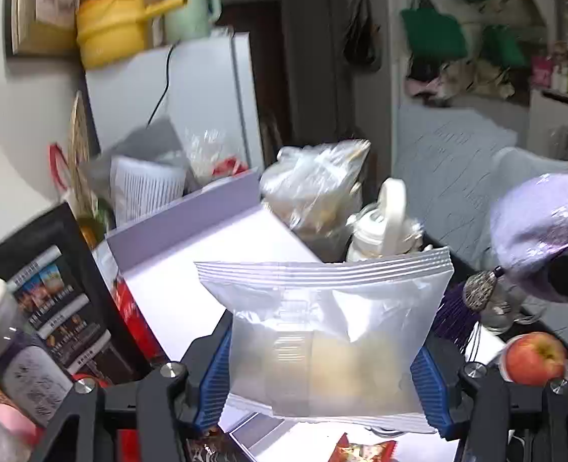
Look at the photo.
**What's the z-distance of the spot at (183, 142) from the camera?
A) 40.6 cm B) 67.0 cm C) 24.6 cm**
B)

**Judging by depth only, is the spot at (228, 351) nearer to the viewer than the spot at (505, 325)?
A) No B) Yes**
B)

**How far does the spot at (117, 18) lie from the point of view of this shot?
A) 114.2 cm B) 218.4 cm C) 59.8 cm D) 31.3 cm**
C)

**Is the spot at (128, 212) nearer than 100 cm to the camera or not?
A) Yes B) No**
A)

